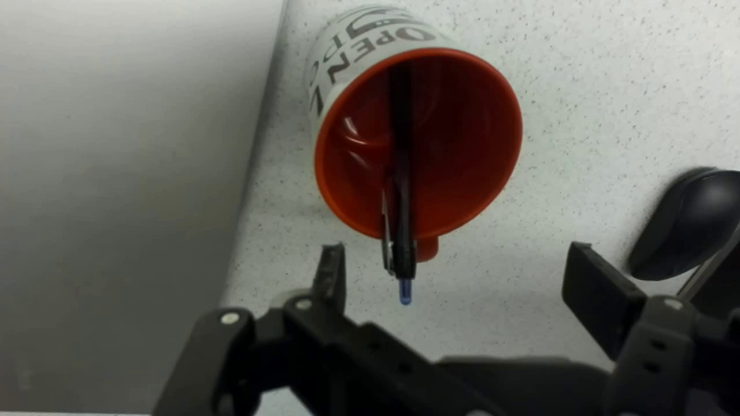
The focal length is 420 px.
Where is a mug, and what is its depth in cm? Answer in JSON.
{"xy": [466, 114], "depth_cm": 22.2}
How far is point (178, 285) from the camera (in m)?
0.285
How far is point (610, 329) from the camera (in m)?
0.132
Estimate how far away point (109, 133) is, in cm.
22.1
